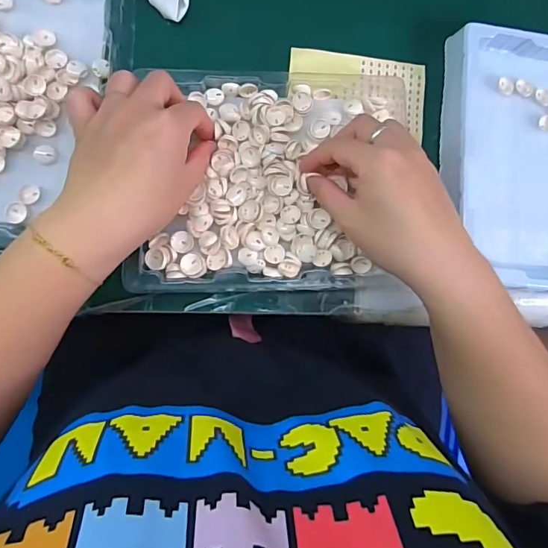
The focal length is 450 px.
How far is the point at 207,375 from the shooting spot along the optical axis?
1.061 feet

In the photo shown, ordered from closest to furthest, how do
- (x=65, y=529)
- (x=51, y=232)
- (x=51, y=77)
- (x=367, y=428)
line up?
(x=65, y=529)
(x=51, y=232)
(x=367, y=428)
(x=51, y=77)

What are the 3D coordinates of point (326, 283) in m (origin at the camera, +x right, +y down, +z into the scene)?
(0.043, 0.002, 0.375)

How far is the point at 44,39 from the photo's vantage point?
12.46 inches

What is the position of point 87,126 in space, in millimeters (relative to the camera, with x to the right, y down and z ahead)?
(-120, -98, 276)

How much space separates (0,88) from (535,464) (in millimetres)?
429

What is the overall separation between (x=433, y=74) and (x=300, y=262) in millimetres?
217

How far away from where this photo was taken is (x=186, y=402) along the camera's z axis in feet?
0.96

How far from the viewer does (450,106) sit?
1.195 ft

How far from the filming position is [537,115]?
0.37 metres

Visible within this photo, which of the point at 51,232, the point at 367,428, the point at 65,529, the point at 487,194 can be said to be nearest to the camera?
the point at 65,529

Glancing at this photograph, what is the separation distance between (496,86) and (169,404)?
1.176ft

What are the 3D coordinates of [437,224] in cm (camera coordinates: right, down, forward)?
(10.2, -3.4, 27.5)

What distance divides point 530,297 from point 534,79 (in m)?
0.19

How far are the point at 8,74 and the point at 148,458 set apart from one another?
0.901 ft

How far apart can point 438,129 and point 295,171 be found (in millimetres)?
146

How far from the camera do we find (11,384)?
0.922ft

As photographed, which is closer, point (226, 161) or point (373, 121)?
point (373, 121)

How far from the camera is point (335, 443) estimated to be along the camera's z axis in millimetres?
272

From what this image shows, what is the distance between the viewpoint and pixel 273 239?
34.3cm

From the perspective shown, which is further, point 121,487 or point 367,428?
point 367,428

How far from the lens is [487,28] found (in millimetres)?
344

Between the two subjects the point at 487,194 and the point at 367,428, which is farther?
the point at 487,194
